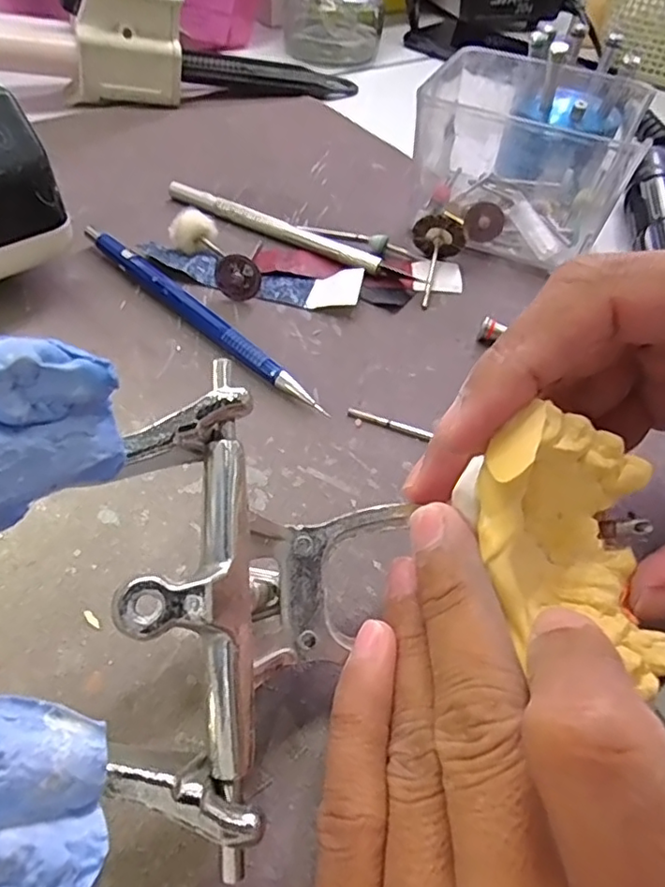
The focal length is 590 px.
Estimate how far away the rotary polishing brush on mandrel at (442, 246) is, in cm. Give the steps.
Opposite edges: (415, 222), (427, 308)
True size across the view ≈ 3.8 cm
Apparent size = √((427 - 415)² + (308 - 222)²) = 87 px
Depth = focal length × true size / apparent size = 590 × 3.8 / 87 = 25.8 cm
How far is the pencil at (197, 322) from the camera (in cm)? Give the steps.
Opposite edges: (86, 228), (325, 414)
True size across the view ≈ 11.8 cm
Apparent size = √((325 - 86)² + (414 - 228)²) = 303 px
Depth = focal length × true size / apparent size = 590 × 11.8 / 303 = 23.0 cm
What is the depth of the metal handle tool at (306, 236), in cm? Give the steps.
Opposite edges: (169, 191), (413, 278)
True size across the view ≈ 12.0 cm
Apparent size = √((413 - 169)² + (278 - 191)²) = 259 px
Depth = focal length × true size / apparent size = 590 × 12.0 / 259 = 27.3 cm
